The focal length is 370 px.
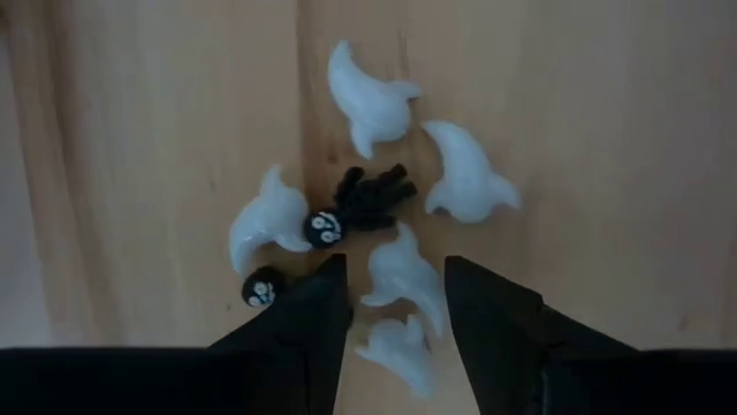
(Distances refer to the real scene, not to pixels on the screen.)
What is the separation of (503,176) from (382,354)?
69 millimetres

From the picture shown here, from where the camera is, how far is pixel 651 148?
0.362 ft

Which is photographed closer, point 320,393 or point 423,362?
point 320,393

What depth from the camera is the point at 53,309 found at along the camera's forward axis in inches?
5.11

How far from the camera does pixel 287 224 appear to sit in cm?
11.2

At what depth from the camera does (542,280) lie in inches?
4.67

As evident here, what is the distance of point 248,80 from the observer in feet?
0.37

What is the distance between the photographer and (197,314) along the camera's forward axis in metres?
0.13

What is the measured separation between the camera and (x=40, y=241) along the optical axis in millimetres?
126

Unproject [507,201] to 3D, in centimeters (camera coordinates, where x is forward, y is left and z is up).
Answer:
(11.5, -4.2, 0.3)

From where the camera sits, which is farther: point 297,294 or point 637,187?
point 637,187

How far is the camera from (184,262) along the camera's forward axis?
12.4cm

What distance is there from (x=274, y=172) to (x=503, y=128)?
2.83 inches

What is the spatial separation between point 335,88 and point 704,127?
10.9cm

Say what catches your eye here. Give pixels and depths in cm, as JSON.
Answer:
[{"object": "white ghost", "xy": [402, 277], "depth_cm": 11.5}]

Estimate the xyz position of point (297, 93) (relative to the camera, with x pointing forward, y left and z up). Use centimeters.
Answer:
(11.4, 2.3, 3.6)

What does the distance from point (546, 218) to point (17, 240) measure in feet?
0.58
